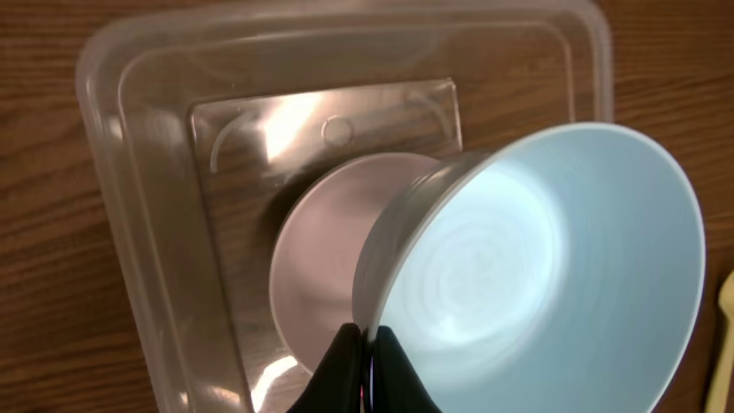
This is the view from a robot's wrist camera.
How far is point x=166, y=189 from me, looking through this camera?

7.8 inches

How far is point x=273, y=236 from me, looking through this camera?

8.6 inches

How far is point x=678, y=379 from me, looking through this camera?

13.5 inches

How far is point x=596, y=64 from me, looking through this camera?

10.5 inches

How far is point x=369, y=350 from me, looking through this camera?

3.2 inches

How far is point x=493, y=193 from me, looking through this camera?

5.4 inches

